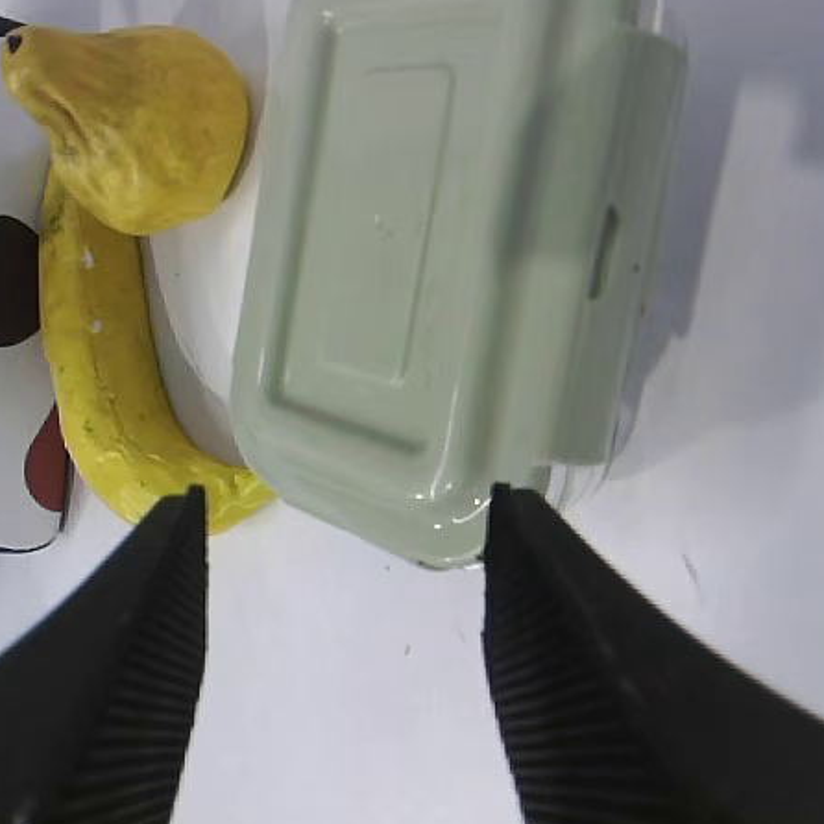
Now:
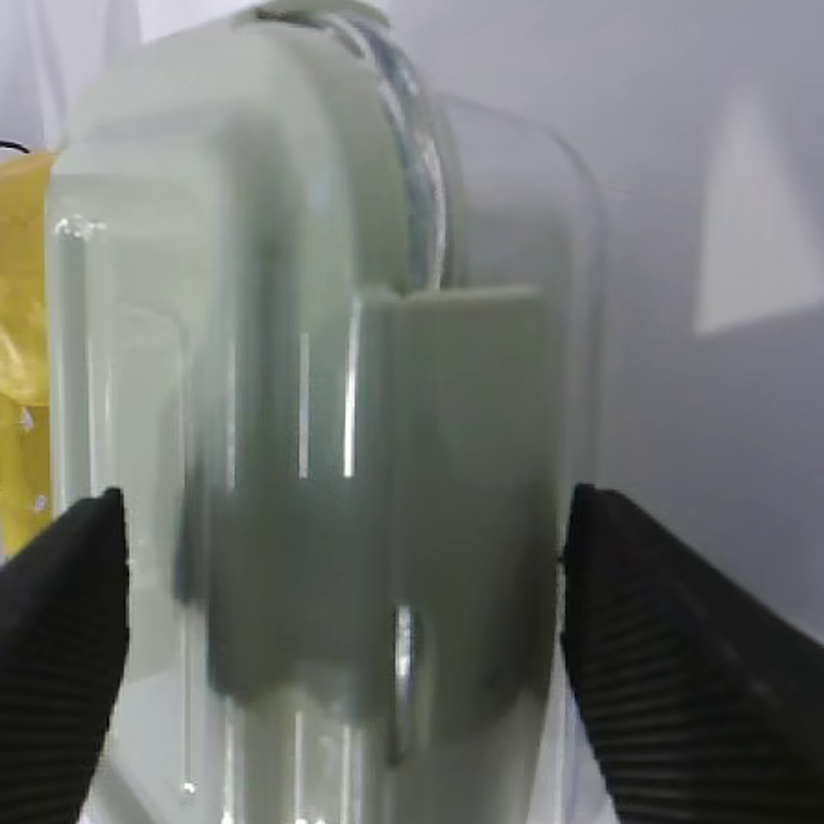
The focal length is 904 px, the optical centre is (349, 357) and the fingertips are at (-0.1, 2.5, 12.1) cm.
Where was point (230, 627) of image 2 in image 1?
[508, 207]
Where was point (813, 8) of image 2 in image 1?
out of view
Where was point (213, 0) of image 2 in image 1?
out of view
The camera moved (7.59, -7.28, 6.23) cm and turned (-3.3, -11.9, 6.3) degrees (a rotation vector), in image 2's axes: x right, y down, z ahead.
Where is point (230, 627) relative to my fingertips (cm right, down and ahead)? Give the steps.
In image 1: (508, 207)
Lens distortion: small
With the camera's turn undone = (508, 207) rotated by (3.3, 11.9, -6.3) degrees = (693, 114)
Parallax in y = 114 − 627 = -513 px
Pixels from centre = 114 − 357 = -243 px
Depth = (focal length × move down − pixels from centre × move ahead) / parallax = (904 × (-7.28) − (-243) × 6.23) / (-513) = (-6581.12 − (-1513.89)) / (-513) = -5067.23 / (-513) = 9.9 cm
Right of the camera = (x − centre x) × depth / focal length = (230 − 349) × 9.9 / 904 = -1.3 cm
Down from the camera = (y − centre y) × depth / focal length = (627 − 357) × 9.9 / 904 = 3.0 cm
Offset = (right, down, depth) − fingertips = (-1.3, 3.0, 9.9) − (-0.1, 2.5, 12.1) = (-1.2, 0.5, -2.2) cm
Between the fingers? yes
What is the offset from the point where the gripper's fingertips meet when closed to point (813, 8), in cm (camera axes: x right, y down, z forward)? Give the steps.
In image 1: out of view, so can't triangulate
Depth by eye ≈ 10.4 cm
Right of the camera = (x − centre x) × depth / focal length = (813 − 349) × 10.4 / 904 = 5.3 cm
Down from the camera = (y − centre y) × depth / focal length = (8 − 357) × 10.4 / 904 = -4.0 cm
Offset = (right, down, depth) − fingertips = (5.3, -4.0, 10.4) − (-0.1, 2.5, 12.1) = (5.4, -6.5, -1.7) cm
Between the fingers? no
